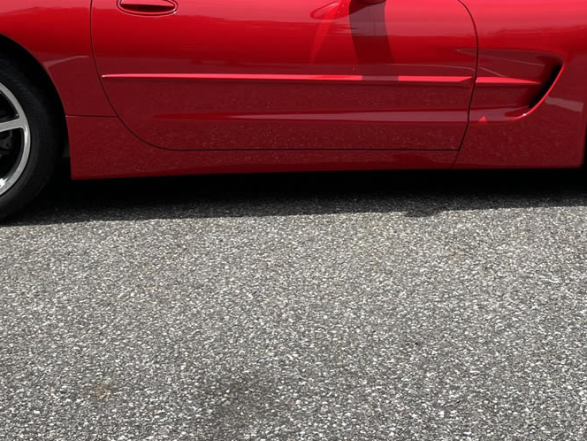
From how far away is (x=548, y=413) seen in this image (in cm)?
230

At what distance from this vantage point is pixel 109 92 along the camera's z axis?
11.5ft

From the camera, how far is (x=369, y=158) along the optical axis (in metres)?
3.68

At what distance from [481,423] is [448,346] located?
411mm

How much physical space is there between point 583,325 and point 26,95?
6.99ft

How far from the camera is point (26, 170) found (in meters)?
3.59

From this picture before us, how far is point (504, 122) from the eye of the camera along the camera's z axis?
12.0ft

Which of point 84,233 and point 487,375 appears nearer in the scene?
point 487,375

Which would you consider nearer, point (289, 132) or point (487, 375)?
point (487, 375)

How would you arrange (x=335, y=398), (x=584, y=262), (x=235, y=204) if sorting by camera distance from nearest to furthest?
1. (x=335, y=398)
2. (x=584, y=262)
3. (x=235, y=204)

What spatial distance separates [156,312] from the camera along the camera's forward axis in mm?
2881

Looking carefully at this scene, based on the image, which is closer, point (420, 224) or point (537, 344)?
point (537, 344)

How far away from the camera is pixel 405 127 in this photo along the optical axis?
11.9 ft

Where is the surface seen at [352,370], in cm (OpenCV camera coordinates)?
(15, 39, 252)

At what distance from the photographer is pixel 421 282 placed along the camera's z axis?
310 centimetres

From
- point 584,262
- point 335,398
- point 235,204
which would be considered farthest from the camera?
point 235,204

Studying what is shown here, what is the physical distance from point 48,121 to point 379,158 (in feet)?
4.23

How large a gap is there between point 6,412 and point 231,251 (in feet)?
4.02

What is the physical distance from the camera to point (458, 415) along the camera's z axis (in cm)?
229

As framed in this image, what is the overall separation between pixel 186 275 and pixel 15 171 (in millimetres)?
922

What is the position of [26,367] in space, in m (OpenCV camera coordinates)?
(-0.72, 0.39, 2.55)

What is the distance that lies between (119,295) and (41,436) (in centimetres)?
84

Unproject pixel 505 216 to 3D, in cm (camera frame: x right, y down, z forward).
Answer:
(84, -2, 375)
